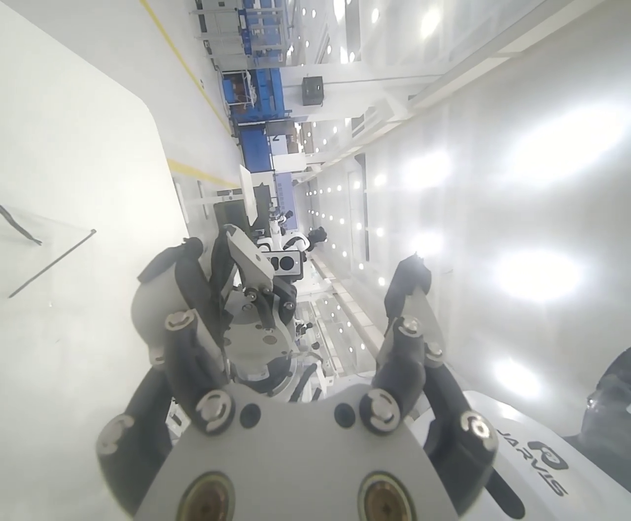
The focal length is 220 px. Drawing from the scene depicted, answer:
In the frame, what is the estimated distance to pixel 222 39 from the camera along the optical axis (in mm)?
4332

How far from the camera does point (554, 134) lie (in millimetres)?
4043

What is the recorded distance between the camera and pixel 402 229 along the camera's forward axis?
722.7 cm

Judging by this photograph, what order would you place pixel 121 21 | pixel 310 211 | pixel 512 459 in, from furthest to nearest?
pixel 310 211 → pixel 121 21 → pixel 512 459

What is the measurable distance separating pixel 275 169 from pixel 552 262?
705.0 cm

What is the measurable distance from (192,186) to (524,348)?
7.14 metres

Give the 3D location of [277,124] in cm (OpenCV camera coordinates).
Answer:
(-76.1, -398.8, 650.6)

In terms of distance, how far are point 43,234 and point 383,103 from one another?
8.31 meters

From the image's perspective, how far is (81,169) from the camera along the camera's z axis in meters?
0.32

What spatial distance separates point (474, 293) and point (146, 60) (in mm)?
7393

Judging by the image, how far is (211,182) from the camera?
334.6cm

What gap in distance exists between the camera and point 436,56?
571.7cm

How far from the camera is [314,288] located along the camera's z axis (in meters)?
8.28

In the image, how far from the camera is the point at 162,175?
21.54 inches

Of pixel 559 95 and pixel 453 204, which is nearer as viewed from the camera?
pixel 559 95

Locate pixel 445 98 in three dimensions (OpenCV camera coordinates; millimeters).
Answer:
(3752, -4222, 5806)

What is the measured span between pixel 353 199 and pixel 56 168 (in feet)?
28.02

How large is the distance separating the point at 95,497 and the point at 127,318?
8.44 inches

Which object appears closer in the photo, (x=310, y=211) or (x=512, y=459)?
(x=512, y=459)

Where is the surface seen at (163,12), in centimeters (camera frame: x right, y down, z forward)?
(-163.0, -286.9, 255.5)

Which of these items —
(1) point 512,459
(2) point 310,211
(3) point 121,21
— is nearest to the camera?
(1) point 512,459

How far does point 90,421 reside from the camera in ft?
0.89

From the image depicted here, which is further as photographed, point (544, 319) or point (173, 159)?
point (544, 319)
